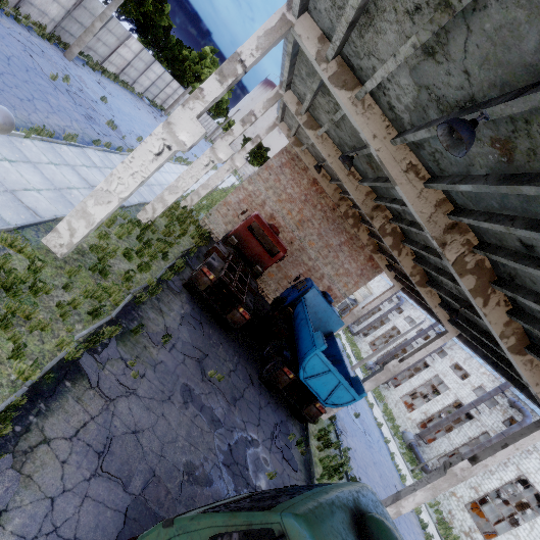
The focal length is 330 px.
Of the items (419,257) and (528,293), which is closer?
(528,293)

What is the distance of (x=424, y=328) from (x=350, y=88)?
44589mm

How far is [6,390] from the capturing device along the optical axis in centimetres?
517

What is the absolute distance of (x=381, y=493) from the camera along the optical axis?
16.7 metres

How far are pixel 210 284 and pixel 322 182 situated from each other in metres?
11.2

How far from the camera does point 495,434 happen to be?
28020 mm

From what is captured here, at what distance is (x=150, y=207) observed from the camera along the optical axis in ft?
45.5

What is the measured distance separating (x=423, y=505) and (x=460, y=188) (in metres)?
24.7

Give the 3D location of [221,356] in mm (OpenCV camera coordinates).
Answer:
(-1812, 3228, 11964)

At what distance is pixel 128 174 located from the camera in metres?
7.76

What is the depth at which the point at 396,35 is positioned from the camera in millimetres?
5129

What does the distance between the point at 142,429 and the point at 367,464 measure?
51.7 feet

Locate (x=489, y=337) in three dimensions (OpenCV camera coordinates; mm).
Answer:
(7813, 2413, 11566)

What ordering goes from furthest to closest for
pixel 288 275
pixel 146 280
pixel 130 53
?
pixel 130 53
pixel 288 275
pixel 146 280

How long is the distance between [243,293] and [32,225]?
7743 mm

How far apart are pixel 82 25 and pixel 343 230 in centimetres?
2186

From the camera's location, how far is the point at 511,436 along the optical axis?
9981 millimetres

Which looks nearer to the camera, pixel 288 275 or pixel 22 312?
pixel 22 312

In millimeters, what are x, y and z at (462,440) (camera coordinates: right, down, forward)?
(17717, 15678, 29409)

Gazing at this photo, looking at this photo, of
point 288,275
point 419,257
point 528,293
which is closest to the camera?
point 528,293

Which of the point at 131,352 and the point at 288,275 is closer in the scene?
the point at 131,352

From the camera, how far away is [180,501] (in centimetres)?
643

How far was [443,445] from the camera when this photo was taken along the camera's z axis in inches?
1189
